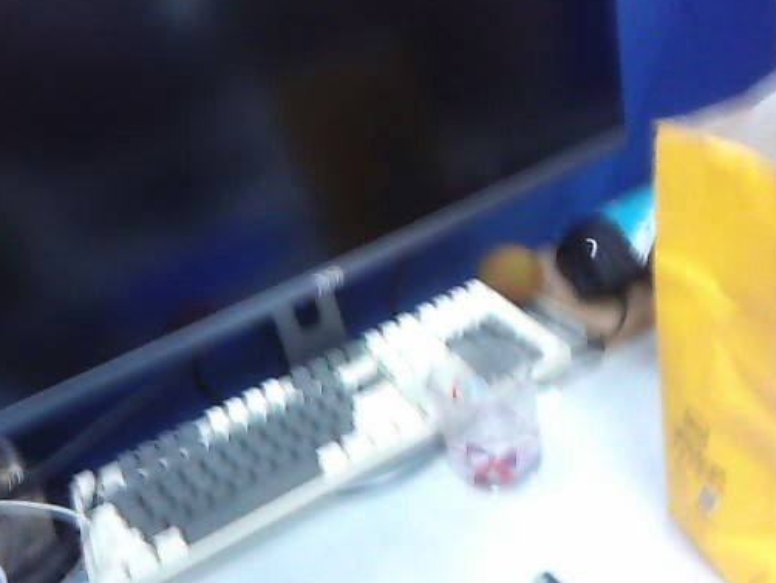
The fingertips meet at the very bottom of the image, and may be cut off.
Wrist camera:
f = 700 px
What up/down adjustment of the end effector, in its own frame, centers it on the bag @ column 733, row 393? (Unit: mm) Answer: Down: 134 mm.
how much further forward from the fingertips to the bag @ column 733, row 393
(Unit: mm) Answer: 225 mm.
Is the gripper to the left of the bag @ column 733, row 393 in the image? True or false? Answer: True.
